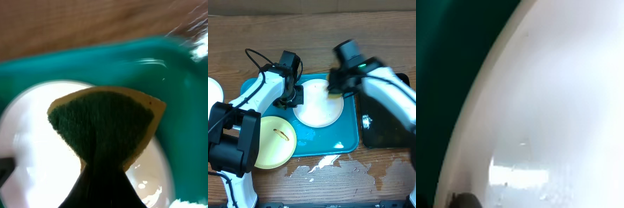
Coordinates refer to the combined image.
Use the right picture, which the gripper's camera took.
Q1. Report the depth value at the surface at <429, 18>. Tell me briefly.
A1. Depth: 8.2 cm.

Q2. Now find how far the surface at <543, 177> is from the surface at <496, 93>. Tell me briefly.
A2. The distance is about 2.2 cm.

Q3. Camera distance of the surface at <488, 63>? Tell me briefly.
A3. It's about 8.6 cm away.

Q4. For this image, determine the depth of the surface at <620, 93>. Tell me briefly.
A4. Its depth is about 9.4 cm.

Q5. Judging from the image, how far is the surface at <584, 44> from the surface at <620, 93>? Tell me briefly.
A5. Roughly 1.3 cm in a straight line.

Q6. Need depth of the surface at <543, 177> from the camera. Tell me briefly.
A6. Maybe 9.9 cm.

